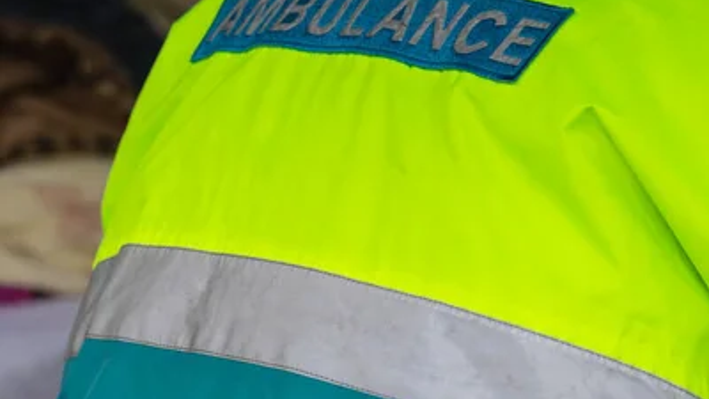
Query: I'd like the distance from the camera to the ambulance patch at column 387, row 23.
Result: 189.5 centimeters
